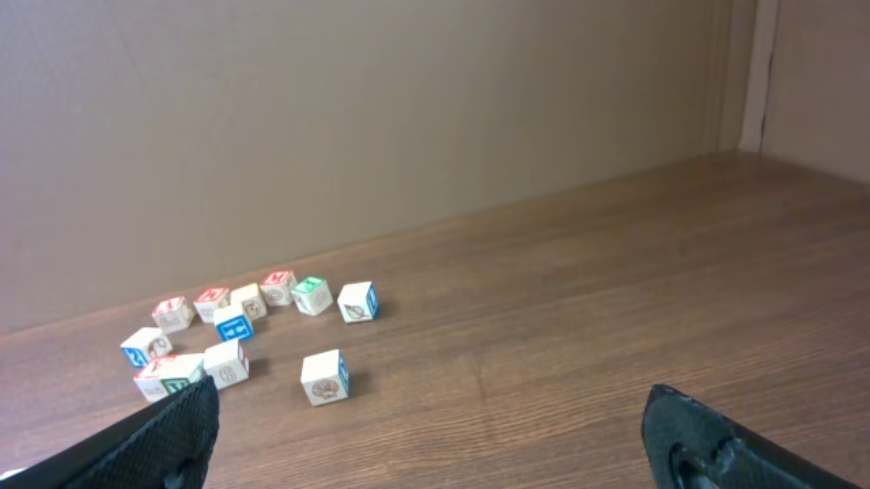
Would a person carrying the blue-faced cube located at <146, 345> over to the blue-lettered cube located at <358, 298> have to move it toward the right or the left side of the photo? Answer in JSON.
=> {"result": "right"}
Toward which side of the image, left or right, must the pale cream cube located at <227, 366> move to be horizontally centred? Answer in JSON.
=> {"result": "right"}
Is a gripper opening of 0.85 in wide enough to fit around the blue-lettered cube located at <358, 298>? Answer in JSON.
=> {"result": false}
